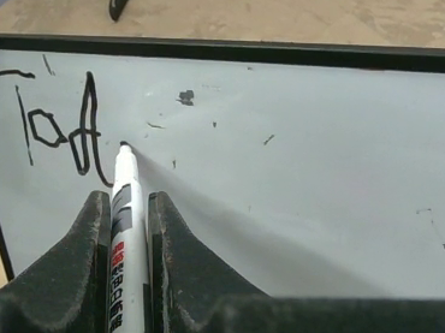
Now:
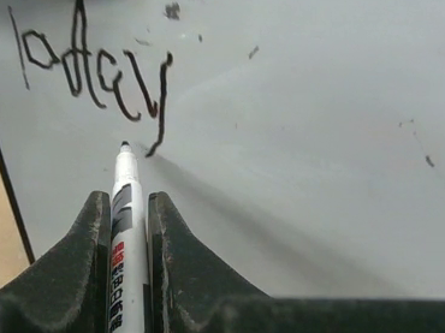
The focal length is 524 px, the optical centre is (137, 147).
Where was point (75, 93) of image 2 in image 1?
[82, 171]
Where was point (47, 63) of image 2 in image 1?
[54, 141]
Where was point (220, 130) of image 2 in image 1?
[237, 213]
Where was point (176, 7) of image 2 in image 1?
[190, 94]
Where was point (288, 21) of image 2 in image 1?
[310, 112]
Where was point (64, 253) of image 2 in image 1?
on the gripper
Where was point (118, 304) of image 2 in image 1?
on the gripper
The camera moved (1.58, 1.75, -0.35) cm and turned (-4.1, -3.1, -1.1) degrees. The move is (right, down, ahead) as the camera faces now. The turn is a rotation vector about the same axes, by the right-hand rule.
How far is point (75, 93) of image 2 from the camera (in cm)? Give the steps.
Same point in image 1: (82, 171)
Lens distortion: small
Without the rotation = (82, 171) rotated by (4.1, 3.1, 1.1) degrees = (110, 133)
Shift in y = 133 - 93 = 40 px
Pixels from centre = 133 - 147 = -14 px
Depth = (focal length * move down - pixels from centre * move ahead) / shift = (524 * 1.75 - (-14) * (-0.35)) / 40 = (917 - 4.9) / 40 = 912.1 / 40 = 22.8 cm
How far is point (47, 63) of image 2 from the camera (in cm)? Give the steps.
Same point in image 1: (54, 141)
Lens distortion: small
Without the rotation = (54, 141) rotated by (4.1, 3.1, 1.1) degrees = (83, 102)
Shift in y = 102 - 63 = 39 px
Pixels from centre = 102 - 147 = -45 px
Depth = (focal length * move down - pixels from centre * move ahead) / shift = (524 * 1.75 - (-45) * (-0.35)) / 39 = (917 - 15.75) / 39 = 901.25 / 39 = 23.1 cm
